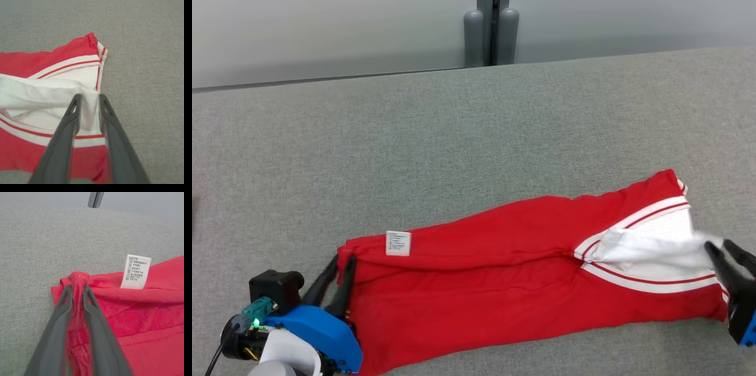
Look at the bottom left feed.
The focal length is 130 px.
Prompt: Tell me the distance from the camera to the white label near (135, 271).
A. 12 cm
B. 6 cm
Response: A.

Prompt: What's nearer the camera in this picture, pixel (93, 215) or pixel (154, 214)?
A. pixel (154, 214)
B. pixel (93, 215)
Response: B.

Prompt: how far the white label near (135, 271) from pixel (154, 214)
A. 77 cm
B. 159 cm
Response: A.

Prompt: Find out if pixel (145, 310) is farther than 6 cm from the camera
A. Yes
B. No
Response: A.

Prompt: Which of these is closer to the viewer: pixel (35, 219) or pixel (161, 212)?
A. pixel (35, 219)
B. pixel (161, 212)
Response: A.

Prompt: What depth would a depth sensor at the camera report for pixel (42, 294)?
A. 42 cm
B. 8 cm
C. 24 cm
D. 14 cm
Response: D.

